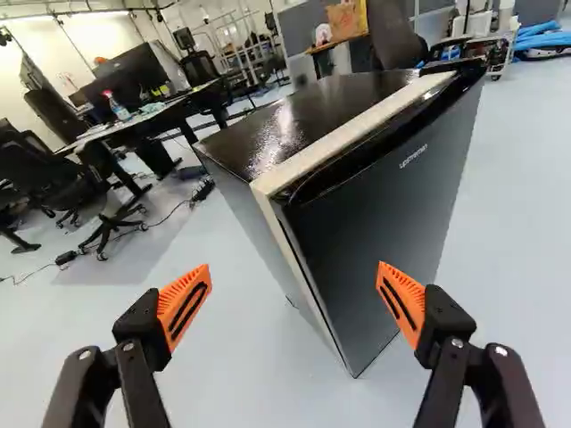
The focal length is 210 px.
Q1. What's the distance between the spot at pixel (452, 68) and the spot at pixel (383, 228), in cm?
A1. Roughly 32.5 centimetres.

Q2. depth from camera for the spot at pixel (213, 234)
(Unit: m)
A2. Around 1.620 metres.

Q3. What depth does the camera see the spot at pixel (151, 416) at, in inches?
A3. It's about 3.0 inches away.

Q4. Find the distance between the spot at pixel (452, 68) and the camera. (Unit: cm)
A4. Around 38.4 centimetres.

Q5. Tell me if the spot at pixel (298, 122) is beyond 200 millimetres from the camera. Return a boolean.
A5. true

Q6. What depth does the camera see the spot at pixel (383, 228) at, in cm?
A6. 38.2 centimetres.

